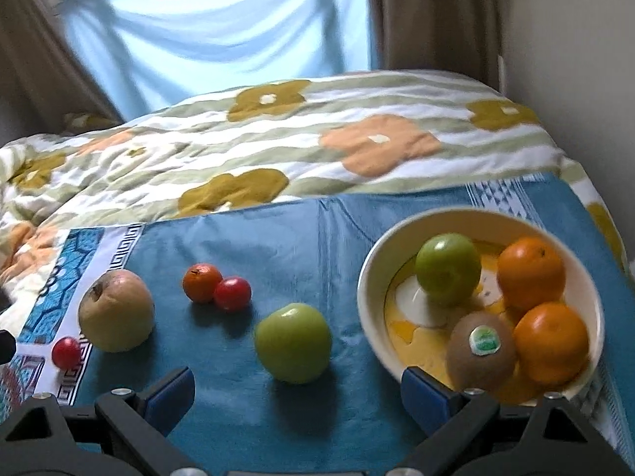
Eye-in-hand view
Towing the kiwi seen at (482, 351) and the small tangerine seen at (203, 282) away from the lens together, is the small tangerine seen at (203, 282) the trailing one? no
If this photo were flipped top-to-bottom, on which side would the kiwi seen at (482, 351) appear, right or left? right
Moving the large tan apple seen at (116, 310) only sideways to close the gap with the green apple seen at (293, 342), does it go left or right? right
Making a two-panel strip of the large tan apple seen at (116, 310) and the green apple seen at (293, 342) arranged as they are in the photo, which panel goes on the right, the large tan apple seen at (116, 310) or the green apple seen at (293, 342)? the green apple
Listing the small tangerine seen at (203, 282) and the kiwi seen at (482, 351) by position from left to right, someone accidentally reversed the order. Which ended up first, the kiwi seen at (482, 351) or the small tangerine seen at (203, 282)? the kiwi
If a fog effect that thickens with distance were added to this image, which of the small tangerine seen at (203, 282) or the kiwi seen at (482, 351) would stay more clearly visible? the kiwi
